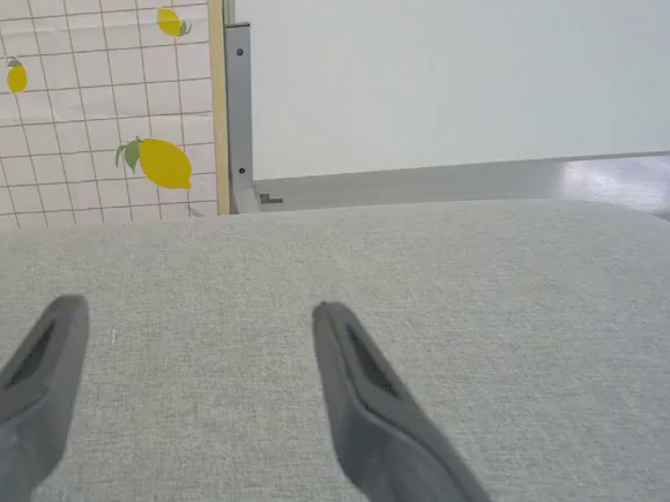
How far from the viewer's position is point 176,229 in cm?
39.8

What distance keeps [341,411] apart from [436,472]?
0.018 m

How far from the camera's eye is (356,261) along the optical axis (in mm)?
368

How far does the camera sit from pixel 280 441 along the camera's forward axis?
23.6 cm

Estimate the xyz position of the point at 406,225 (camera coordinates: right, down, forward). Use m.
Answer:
(0.047, -0.017, 0.421)

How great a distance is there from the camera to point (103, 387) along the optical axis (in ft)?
0.818

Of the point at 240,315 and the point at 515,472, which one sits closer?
the point at 515,472

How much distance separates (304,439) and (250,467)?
2.7cm

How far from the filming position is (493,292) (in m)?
0.350

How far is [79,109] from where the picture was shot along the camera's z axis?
2.613 feet

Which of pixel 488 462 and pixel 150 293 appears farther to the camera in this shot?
pixel 150 293

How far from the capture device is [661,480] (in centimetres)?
25.0

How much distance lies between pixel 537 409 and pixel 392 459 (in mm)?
212

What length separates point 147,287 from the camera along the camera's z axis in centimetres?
32.3

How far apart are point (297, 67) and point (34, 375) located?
39.40 inches

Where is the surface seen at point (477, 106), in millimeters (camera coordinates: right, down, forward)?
(249, -261, 1141)

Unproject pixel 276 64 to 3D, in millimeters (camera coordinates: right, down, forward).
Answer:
(-99, -325, 1008)

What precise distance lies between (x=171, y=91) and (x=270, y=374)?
65.5 centimetres

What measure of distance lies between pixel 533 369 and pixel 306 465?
123 mm

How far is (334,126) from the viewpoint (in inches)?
43.09

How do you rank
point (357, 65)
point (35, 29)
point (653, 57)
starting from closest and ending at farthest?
point (35, 29) → point (357, 65) → point (653, 57)

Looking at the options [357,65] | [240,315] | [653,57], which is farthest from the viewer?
[653,57]

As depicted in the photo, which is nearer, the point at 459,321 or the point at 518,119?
the point at 459,321
